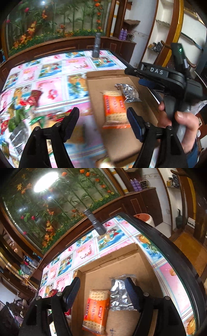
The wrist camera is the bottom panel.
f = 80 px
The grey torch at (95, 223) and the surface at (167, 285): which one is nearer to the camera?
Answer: the surface at (167, 285)
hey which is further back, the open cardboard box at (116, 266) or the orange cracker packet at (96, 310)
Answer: the open cardboard box
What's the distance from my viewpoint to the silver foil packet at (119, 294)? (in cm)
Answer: 14.7 cm
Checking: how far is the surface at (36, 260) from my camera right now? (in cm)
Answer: 122.2 cm
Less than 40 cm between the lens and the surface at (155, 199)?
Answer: nope
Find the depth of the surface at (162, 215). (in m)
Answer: 1.036 m
